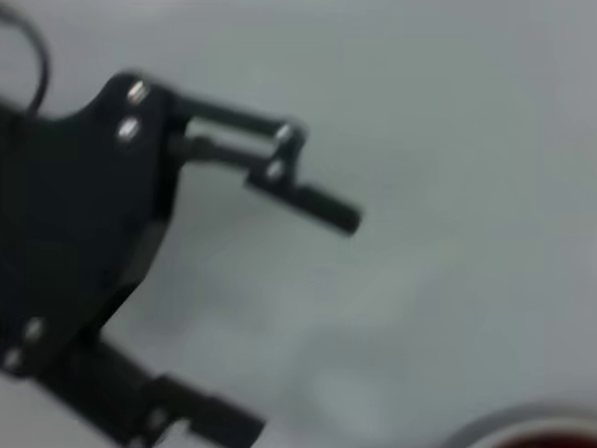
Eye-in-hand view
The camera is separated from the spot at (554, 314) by 33.5 cm.
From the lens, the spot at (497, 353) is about 33.5 cm away.
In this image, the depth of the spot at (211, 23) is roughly 38.3 cm.
